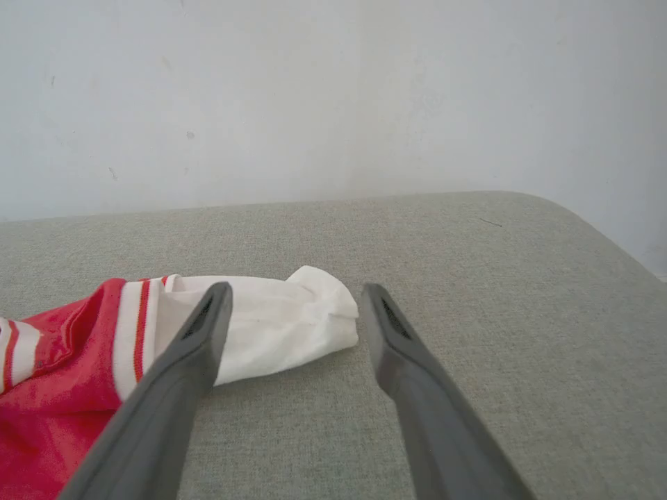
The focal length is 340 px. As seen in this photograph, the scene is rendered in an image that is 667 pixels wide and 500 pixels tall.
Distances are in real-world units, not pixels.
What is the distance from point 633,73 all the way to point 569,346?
1.424 feet

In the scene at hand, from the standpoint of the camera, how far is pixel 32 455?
14.3cm

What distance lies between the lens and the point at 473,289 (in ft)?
0.85

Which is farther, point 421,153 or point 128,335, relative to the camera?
point 421,153

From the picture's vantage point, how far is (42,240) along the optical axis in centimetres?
29.7

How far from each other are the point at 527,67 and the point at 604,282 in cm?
29.1

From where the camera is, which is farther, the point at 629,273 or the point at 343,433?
the point at 629,273

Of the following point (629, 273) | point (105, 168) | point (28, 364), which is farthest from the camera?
point (105, 168)

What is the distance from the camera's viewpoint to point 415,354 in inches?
3.18

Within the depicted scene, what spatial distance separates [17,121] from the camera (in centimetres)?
39.2

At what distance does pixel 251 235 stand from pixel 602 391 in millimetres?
264

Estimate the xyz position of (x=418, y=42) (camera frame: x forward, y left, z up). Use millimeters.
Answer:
(400, -97, 239)

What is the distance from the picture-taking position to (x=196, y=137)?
1.429ft

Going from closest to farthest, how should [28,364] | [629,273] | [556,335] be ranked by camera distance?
[28,364] → [556,335] → [629,273]

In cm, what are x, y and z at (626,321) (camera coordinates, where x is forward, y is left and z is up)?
(24.3, -19.6, -4.8)

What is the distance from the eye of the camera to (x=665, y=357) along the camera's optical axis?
8.69 inches

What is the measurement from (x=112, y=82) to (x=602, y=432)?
535mm

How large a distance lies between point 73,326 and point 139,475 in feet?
0.44

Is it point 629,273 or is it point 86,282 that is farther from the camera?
point 629,273

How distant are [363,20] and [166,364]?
1.380 ft

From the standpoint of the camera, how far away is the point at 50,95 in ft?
1.25

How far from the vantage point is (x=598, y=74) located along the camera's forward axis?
0.45m

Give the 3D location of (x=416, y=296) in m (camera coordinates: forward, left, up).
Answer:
(0.247, -0.057, -0.033)
